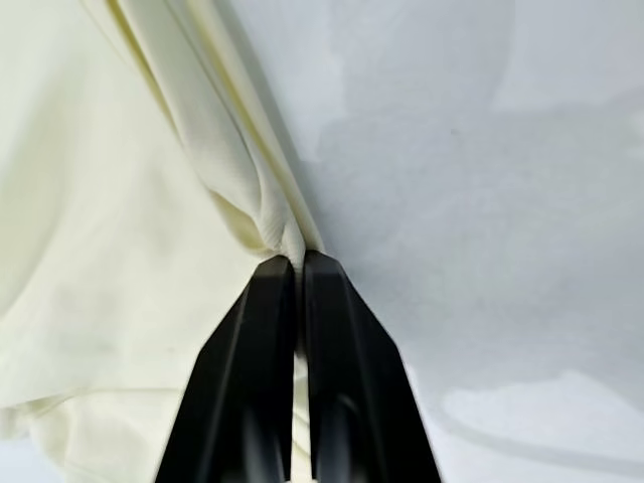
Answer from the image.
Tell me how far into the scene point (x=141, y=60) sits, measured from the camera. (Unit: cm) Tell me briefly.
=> The depth of point (x=141, y=60) is 9 cm.
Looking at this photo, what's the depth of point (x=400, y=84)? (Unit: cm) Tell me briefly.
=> The estimated depth of point (x=400, y=84) from the camera is 8 cm.
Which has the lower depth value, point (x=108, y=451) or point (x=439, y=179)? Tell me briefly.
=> The nearer to the camera, of point (x=108, y=451) and point (x=439, y=179), is point (x=439, y=179).
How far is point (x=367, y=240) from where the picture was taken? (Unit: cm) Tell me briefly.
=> From the viewpoint of this photo, point (x=367, y=240) is 10 cm away.
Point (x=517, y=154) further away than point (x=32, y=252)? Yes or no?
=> no
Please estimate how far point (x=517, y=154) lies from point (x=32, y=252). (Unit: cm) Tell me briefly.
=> The real-world distance between point (x=517, y=154) and point (x=32, y=252) is approximately 20 cm.
